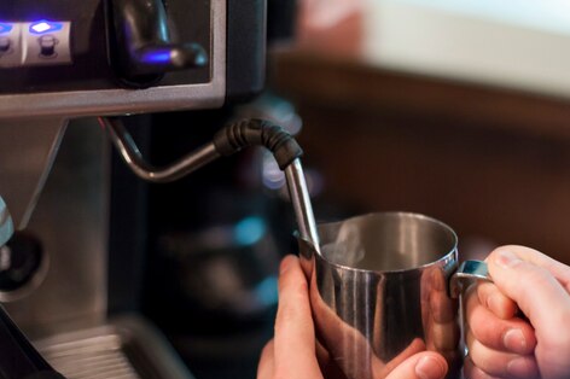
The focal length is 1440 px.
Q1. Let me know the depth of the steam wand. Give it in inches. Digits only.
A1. 28.8

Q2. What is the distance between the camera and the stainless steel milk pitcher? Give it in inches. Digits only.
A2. 27.8

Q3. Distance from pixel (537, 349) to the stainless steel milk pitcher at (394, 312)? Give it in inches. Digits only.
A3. 2.9

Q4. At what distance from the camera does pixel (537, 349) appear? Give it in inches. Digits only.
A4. 28.0

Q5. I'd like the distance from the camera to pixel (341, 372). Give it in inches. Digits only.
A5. 28.5

